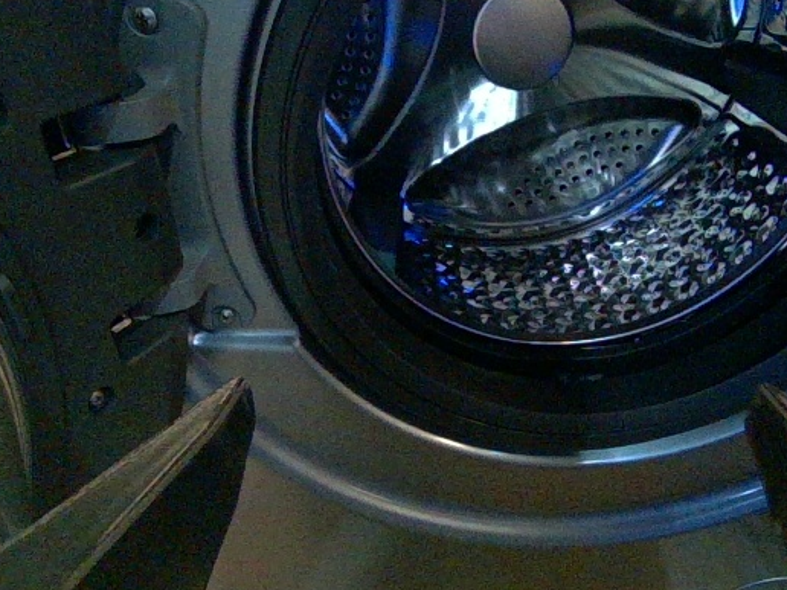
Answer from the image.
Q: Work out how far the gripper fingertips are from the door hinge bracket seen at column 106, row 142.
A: approx. 20.4cm
